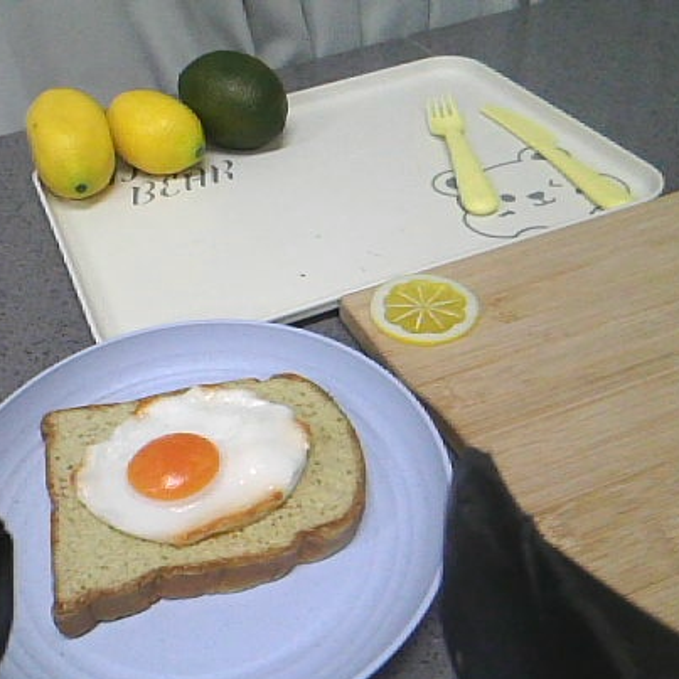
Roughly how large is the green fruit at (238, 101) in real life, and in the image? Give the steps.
Actual size ≈ 7.8 cm
Edges: (206, 54), (267, 143)
Apparent size = √((267 - 206)² + (143 - 54)²) = 108 px
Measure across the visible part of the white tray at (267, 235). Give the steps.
Actual size ≈ 37.7 cm
Edges: (71, 276), (573, 119)
Apparent size = √((573 - 71)² + (276 - 119)²) = 526 px
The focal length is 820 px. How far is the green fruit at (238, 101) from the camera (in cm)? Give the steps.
Distance from the camera = focal length · actual size / apparent size = 820 · 7.8 / 108 = 59.2 cm
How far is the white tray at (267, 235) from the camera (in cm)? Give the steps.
Distance from the camera = focal length · actual size / apparent size = 820 · 37.7 / 526 = 58.8 cm
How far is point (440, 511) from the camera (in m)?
0.347
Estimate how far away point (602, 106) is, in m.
0.640
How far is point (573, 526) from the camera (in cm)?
34.1
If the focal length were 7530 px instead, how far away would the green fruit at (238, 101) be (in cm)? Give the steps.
Distance from the camera = focal length · actual size / apparent size = 7530 · 7.8 / 108 = 543.8 cm
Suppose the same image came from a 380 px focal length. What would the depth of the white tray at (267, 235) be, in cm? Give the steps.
Distance from the camera = focal length · actual size / apparent size = 380 · 37.7 / 526 = 27.2 cm
